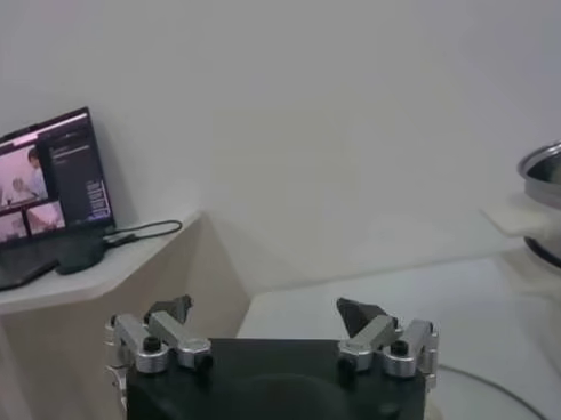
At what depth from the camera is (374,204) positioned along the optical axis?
69.9 cm

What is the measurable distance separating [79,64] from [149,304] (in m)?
0.530

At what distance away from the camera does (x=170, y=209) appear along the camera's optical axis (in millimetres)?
768

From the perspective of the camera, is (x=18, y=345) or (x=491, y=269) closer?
(x=491, y=269)

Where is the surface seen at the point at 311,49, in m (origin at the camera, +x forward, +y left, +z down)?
(0.651, -0.052, -0.275)

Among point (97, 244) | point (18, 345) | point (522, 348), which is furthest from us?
point (18, 345)

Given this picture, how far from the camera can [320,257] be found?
74.2 cm

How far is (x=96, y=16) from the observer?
693 mm

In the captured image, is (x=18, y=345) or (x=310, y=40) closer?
(x=310, y=40)

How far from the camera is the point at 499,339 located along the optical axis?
1.578 feet

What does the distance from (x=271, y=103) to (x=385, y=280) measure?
0.381m

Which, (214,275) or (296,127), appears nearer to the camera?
(296,127)

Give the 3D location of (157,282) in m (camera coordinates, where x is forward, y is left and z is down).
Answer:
(0.818, 0.276, 0.162)

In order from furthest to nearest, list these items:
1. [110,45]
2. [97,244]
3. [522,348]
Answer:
[110,45], [97,244], [522,348]

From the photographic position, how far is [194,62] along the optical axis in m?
0.687

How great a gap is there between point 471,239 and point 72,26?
0.850 m

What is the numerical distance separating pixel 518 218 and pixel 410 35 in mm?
403

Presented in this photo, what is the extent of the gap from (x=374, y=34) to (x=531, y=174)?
0.353 meters

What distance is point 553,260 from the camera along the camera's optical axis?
1.140 ft

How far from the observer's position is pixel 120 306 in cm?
84.6

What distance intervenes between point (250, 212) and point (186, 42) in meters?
0.339

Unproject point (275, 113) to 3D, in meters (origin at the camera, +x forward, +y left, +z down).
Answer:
(0.687, 0.010, -0.176)

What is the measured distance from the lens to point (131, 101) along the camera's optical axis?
0.724 m
